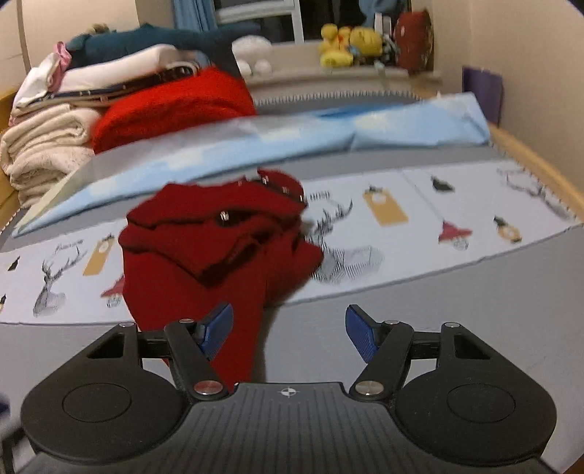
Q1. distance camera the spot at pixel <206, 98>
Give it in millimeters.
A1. 712 millimeters

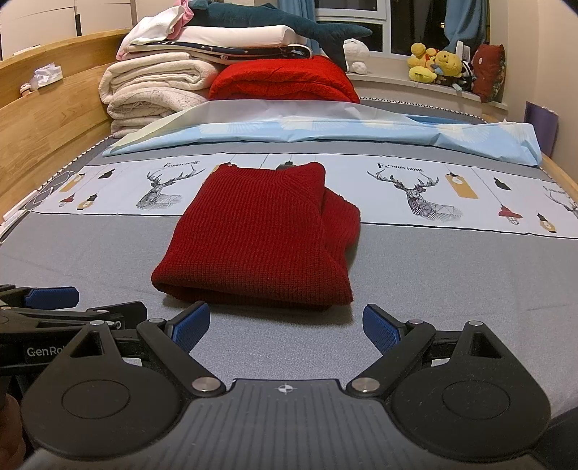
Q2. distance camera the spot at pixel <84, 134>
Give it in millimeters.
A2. 958 millimeters

